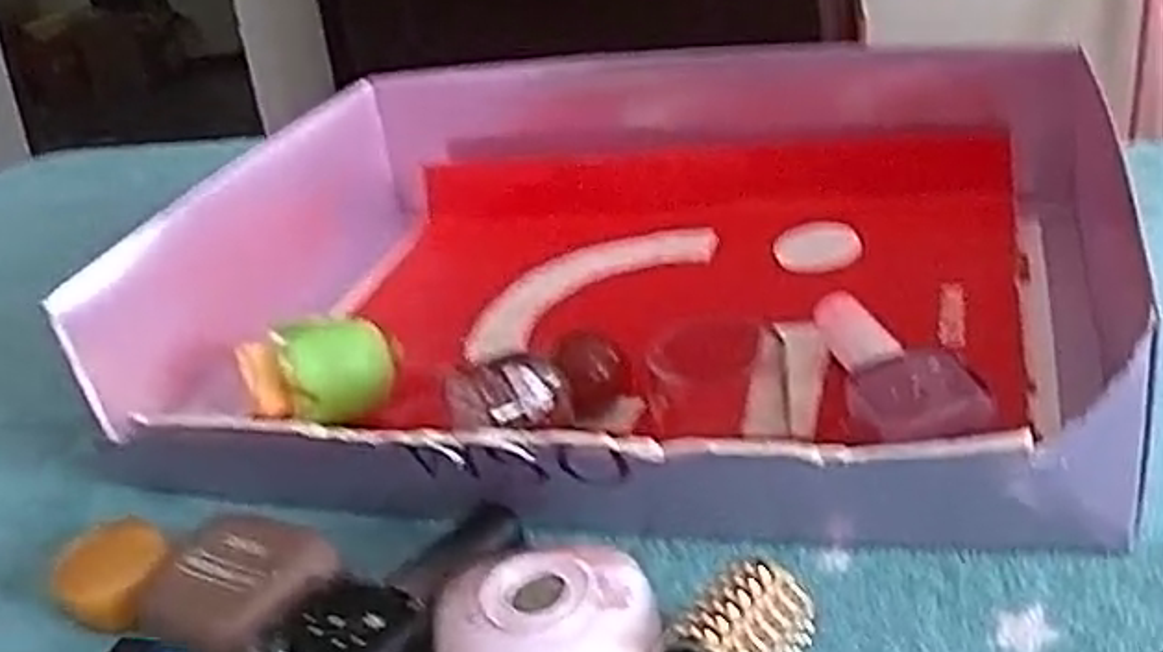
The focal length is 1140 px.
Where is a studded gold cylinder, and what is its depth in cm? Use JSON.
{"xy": [744, 636], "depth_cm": 22.9}
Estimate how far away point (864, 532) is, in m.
0.274
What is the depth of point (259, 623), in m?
0.257
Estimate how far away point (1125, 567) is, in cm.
25.6
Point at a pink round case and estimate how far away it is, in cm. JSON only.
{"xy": [550, 632], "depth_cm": 23.4}
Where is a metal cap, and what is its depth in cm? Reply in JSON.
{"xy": [509, 392], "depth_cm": 31.5}
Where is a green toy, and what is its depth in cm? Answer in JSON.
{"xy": [328, 364], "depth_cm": 33.4}
